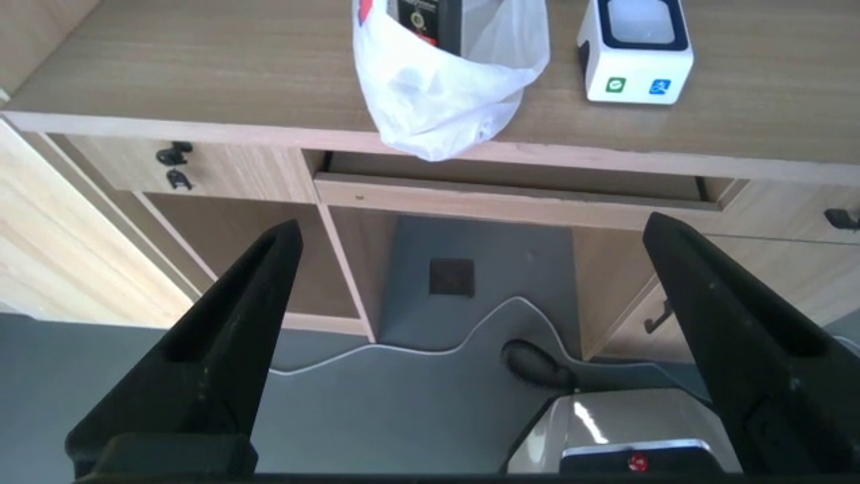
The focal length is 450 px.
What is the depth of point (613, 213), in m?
0.548
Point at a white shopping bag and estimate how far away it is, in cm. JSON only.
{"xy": [444, 98], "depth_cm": 39.3}
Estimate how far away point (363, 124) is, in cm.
46.9
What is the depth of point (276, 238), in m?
0.120
